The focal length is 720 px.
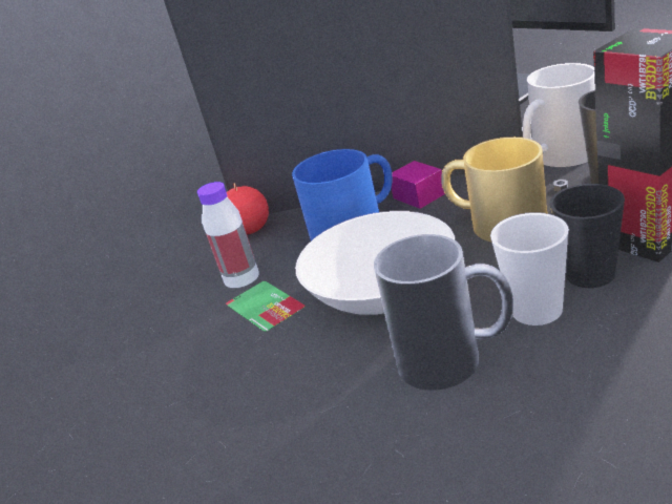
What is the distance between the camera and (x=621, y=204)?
2.161 feet

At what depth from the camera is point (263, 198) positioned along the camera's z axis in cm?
94.3

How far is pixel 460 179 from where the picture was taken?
0.962m

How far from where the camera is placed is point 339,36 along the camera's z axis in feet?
2.879

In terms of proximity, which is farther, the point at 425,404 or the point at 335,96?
the point at 335,96

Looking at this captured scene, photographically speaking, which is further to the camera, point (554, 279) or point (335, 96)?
point (335, 96)

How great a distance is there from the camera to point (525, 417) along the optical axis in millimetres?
579

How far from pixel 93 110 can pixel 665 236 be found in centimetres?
130.7

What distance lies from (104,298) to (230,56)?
33.4cm

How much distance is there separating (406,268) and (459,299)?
7.0 cm

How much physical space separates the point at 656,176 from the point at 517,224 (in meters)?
0.136

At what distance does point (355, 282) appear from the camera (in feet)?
2.614

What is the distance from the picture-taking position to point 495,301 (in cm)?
71.8

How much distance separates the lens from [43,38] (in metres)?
2.574

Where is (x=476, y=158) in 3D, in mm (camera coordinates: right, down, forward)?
(162, -108, 828)

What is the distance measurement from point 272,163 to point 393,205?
0.555ft

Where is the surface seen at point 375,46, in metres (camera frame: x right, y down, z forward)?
(0.048, -0.251, 0.884)

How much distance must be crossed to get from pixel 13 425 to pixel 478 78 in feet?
2.149

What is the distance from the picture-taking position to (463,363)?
2.044ft

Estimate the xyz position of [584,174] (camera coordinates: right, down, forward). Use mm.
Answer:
(312, -97, 897)
